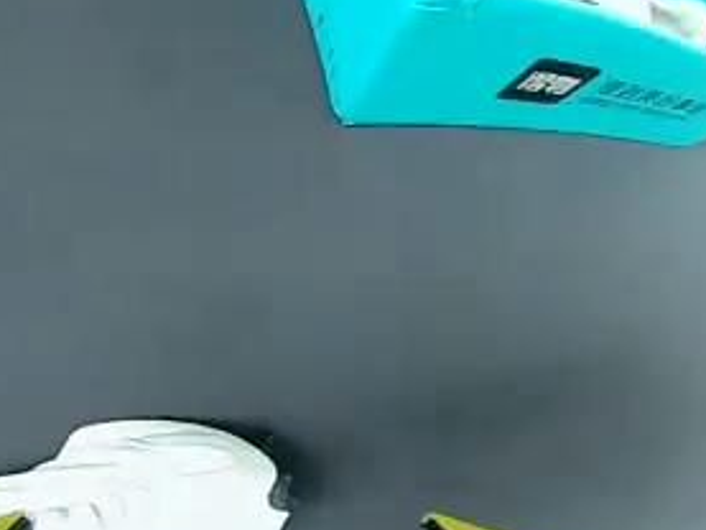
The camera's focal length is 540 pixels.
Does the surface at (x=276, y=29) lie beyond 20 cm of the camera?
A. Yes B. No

A

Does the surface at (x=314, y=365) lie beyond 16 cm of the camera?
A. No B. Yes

B

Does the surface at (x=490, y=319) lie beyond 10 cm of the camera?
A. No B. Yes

B

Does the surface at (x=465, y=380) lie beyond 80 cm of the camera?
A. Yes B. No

B

